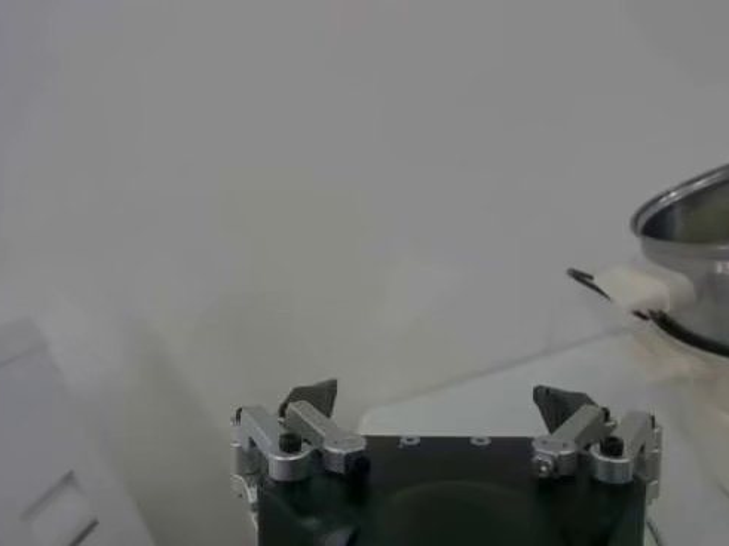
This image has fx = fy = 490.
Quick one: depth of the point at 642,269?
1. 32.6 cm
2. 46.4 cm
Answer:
1. 32.6 cm
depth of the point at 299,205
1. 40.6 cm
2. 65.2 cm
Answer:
2. 65.2 cm
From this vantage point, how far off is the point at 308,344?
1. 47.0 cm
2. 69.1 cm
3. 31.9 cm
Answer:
2. 69.1 cm
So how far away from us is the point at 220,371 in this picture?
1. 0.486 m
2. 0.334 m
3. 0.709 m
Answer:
3. 0.709 m
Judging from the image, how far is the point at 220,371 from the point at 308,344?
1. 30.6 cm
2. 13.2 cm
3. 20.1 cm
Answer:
2. 13.2 cm
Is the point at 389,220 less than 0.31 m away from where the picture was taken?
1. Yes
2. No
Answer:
2. No
